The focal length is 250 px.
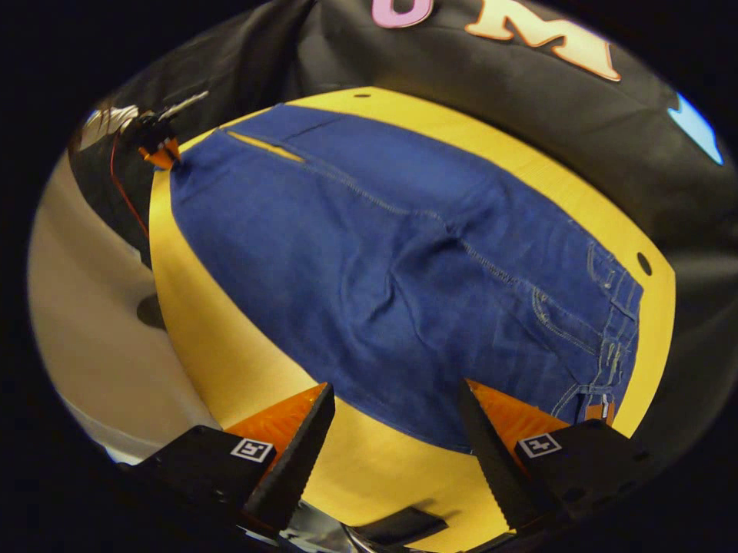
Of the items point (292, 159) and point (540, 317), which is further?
point (292, 159)

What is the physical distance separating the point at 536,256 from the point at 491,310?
0.107m

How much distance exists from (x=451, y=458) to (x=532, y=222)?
0.326m

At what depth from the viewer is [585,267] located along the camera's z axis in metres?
0.234

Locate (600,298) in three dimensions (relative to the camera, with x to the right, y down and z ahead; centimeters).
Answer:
(29.2, 2.9, 20.9)

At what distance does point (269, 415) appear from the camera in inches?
3.55

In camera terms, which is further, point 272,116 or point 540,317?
point 272,116

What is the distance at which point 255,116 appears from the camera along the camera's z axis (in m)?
0.469

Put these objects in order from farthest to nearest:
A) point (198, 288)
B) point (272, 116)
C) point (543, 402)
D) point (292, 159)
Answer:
point (272, 116), point (292, 159), point (198, 288), point (543, 402)

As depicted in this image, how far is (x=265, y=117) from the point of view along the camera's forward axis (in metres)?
0.462

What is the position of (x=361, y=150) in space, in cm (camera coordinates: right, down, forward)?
(-1.7, -22.2, 34.1)

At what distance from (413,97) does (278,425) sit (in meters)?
0.853

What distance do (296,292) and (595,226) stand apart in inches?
18.99

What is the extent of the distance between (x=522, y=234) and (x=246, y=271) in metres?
0.321

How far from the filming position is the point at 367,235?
0.826 ft

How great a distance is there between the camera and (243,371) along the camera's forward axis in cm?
19.8

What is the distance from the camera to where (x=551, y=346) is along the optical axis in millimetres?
187

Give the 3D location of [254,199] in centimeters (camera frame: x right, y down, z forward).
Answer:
(-15.4, -11.6, 29.0)

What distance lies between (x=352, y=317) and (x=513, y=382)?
0.525 ft

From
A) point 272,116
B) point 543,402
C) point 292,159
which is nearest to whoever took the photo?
point 543,402

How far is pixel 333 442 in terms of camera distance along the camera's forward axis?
6.61 inches

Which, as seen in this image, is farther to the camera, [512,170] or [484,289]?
[512,170]

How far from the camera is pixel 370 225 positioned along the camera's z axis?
0.848 feet
